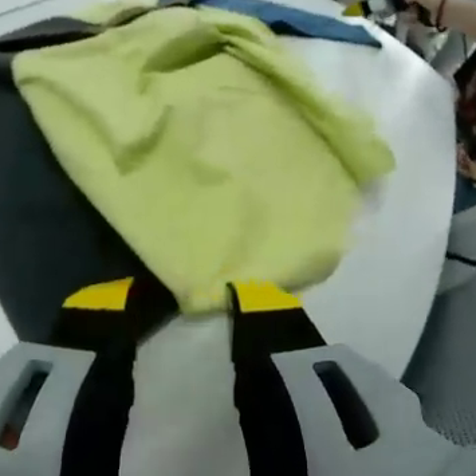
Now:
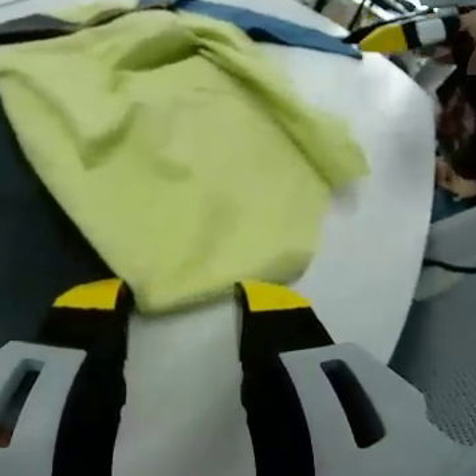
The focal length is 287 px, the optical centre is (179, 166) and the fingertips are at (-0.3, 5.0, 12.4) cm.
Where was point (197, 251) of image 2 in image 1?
[234, 255]
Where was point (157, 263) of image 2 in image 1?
[196, 269]
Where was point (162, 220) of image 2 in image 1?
[198, 221]
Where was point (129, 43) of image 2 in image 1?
[154, 43]
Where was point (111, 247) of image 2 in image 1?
[153, 254]
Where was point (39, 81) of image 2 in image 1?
[67, 86]
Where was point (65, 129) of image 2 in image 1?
[97, 135]
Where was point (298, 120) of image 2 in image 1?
[325, 117]
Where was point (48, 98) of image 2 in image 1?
[78, 104]
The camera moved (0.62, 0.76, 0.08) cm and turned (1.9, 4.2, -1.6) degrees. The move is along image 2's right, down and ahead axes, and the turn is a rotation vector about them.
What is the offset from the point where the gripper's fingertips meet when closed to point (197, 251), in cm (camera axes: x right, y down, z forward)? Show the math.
Match in image 1: (234, 255)
Lens distortion: small
Without the rotation = (234, 255) rotated by (-1.9, -4.2, 1.6) degrees = (210, 266)
Shift in y = 266 - 251 = 15 px
Pixels from centre = 266 - 166 = 100 px
Depth = (focal length * move down - pixels from centre * move ahead) / shift = (287 * 0.76 - 100 * 0.08) / 15 = (218.12 - 8) / 15 = 210.12 / 15 = 14.0 cm
Right of the camera ~ 0.9 cm
Down from the camera ~ 4.3 cm
From the fingertips = (right, down, depth) - fingertips = (0.9, 4.3, 14.0) - (-0.3, 5.0, 12.4) = (1.2, -0.7, 1.6) cm
Between the fingers? no
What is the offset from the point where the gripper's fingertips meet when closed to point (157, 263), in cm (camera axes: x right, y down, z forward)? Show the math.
Match in image 1: (196, 269)
Lens distortion: small
Without the rotation = (196, 269) rotated by (-1.9, -4.2, 1.6) degrees = (172, 280)
Shift in y = 280 - 263 = 17 px
Pixels from centre = 280 - 166 = 114 px
Depth = (focal length * move down - pixels from centre * move ahead) / shift = (287 * 0.76 - 114 * 0.08) / 17 = (218.12 - 9.12) / 17 = 209 / 17 = 12.3 cm
Right of the camera ~ -1.0 cm
Down from the camera ~ 4.3 cm
From the fingertips = (right, down, depth) - fingertips = (-1.0, 4.3, 12.3) - (-0.3, 5.0, 12.4) = (-0.7, -0.7, -0.1) cm
Between the fingers? yes
